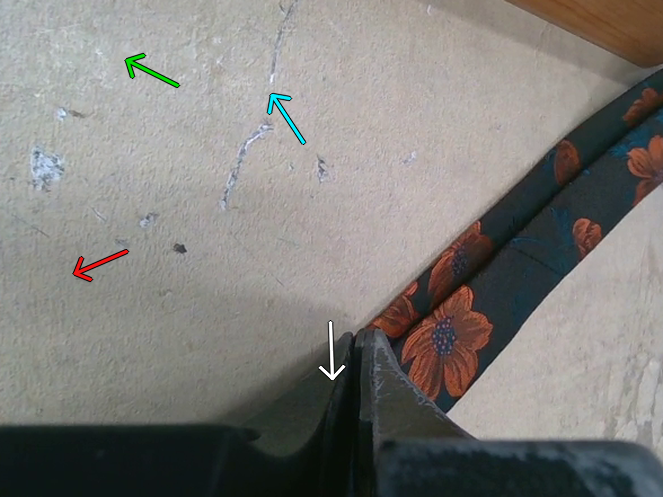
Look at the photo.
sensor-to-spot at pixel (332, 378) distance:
10 cm
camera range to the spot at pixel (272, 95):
14 cm
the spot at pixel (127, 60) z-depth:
12 cm
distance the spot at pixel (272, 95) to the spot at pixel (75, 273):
7 cm
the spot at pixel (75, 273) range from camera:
11 cm
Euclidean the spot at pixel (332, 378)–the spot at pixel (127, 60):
9 cm
